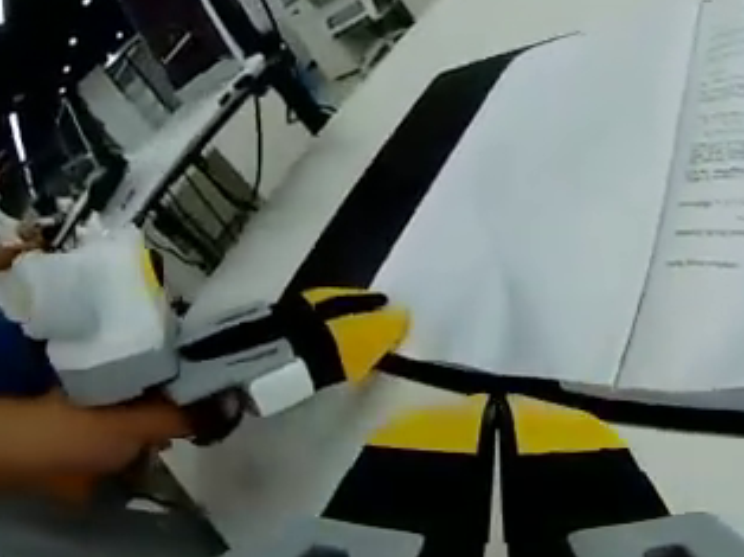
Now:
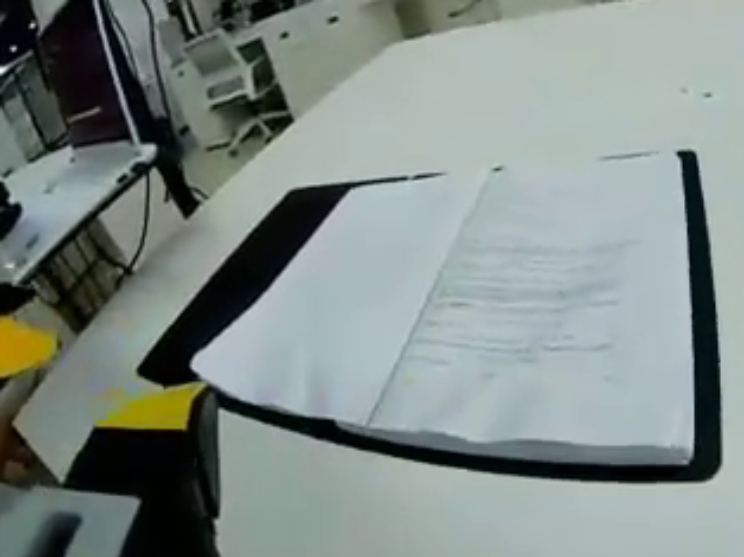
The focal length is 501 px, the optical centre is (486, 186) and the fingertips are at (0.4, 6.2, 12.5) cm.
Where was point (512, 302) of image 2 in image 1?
out of view
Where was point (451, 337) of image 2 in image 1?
[729, 223]
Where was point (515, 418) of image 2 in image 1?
out of view
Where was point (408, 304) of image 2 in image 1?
[646, 183]
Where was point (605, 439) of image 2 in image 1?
out of view
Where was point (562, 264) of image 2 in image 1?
out of view
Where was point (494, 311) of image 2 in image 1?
out of view
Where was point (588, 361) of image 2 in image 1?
out of view
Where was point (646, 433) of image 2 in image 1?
out of view
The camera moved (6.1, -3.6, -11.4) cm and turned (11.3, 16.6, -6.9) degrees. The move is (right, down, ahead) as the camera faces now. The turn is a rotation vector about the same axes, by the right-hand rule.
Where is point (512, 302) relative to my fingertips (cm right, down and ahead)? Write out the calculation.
Same point in image 1: out of view, so can't triangulate
Estimated depth ≈ 33.1 cm
Right of the camera ≈ 1.8 cm
Down from the camera ≈ 7.8 cm
Offset = (right, down, depth) - fingertips = (1.8, 7.8, 33.1) - (0.4, 6.2, 12.5) = (1.4, 1.6, 20.6) cm
Between the fingers? no
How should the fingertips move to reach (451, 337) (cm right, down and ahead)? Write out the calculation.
Same point in image 1: (729, 223)
Lens distortion: too large to triangulate
Estimated depth ≈ 31.8 cm
Right of the camera ≈ -2.3 cm
Down from the camera ≈ 9.9 cm
Offset = (right, down, depth) - fingertips = (-2.3, 9.9, 31.8) - (0.4, 6.2, 12.5) = (-2.7, 3.7, 19.3) cm
Between the fingers? no
